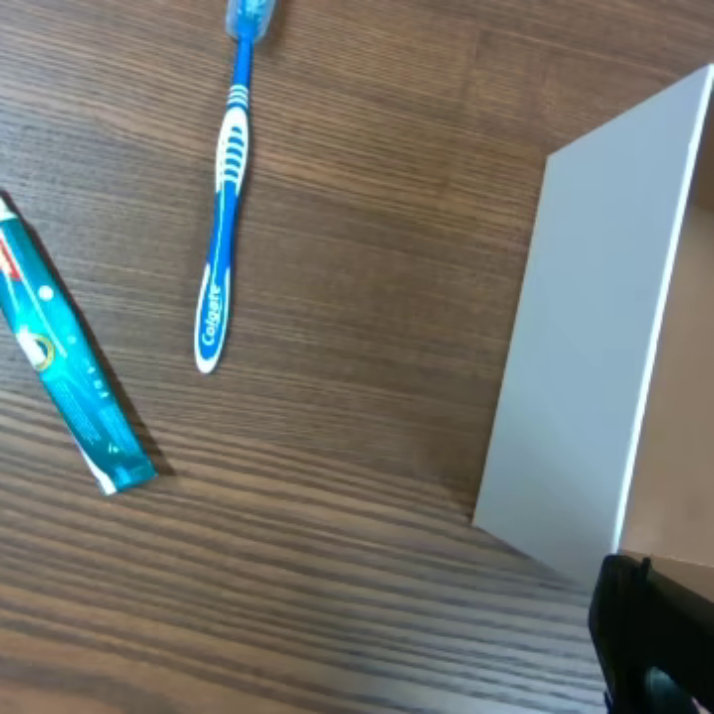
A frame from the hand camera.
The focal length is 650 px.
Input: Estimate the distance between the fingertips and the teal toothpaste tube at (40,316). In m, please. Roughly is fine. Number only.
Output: 0.20
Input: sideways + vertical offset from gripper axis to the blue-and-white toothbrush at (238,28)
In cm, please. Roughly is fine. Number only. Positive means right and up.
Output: -2, 8
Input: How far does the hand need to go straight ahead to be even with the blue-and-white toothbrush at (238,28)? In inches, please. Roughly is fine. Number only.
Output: 10
